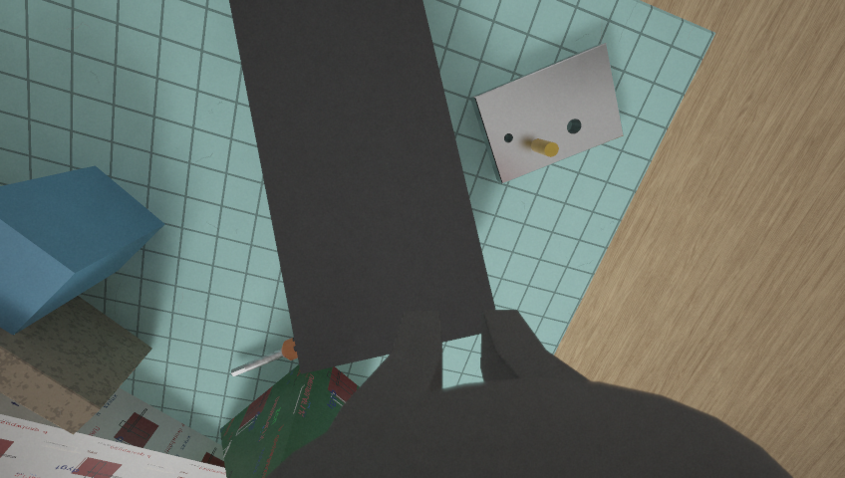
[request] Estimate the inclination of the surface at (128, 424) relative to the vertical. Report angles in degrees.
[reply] 0
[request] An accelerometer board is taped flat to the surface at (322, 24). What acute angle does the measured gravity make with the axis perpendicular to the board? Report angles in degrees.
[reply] 25
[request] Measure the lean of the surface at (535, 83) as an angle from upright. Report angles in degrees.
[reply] 90
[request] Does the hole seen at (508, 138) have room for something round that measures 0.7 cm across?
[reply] no
